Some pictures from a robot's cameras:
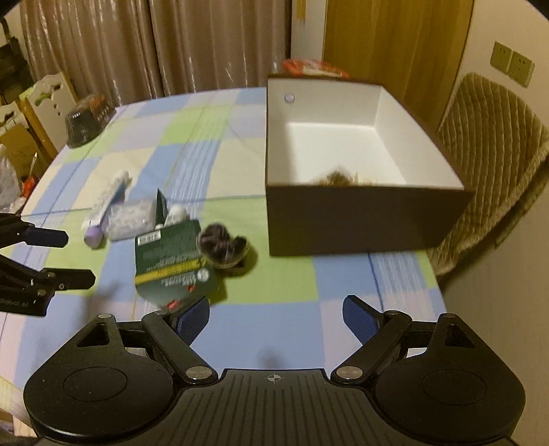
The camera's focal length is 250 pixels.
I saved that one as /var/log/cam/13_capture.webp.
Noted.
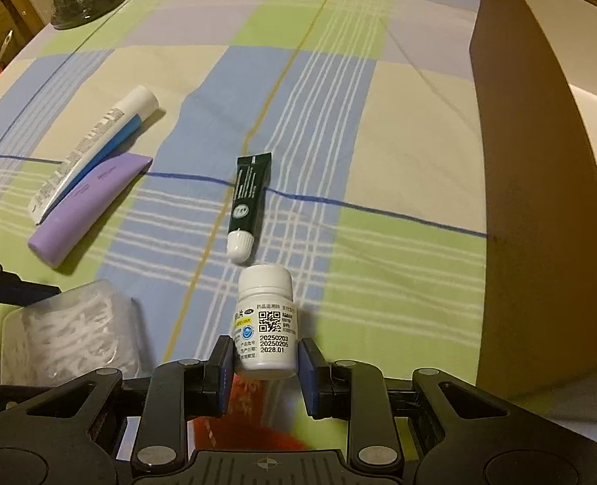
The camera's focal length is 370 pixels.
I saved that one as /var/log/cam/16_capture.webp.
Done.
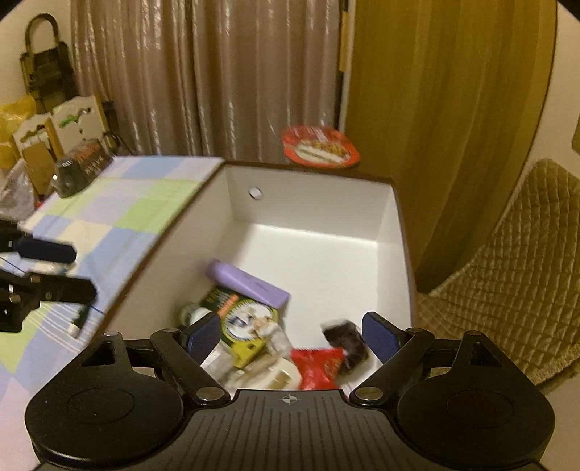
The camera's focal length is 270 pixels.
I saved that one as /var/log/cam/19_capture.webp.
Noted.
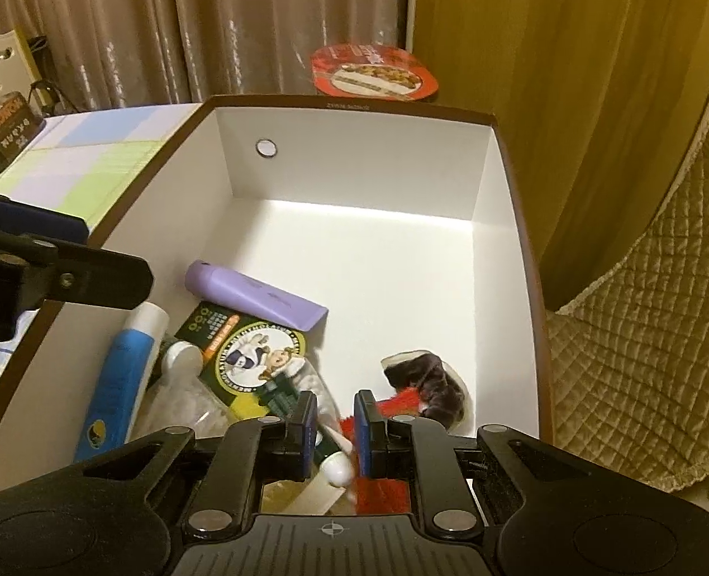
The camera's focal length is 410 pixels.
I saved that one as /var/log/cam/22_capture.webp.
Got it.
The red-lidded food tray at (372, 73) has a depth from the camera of 414mm.
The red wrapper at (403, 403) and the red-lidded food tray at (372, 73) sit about 353mm from each other.
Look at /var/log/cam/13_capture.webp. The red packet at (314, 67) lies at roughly 532mm from the camera.
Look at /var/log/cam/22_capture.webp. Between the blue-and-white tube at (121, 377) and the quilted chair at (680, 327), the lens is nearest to the blue-and-white tube.
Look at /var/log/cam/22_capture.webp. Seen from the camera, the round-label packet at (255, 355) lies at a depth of 276mm.
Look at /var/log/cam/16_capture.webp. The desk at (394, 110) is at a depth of 283mm.
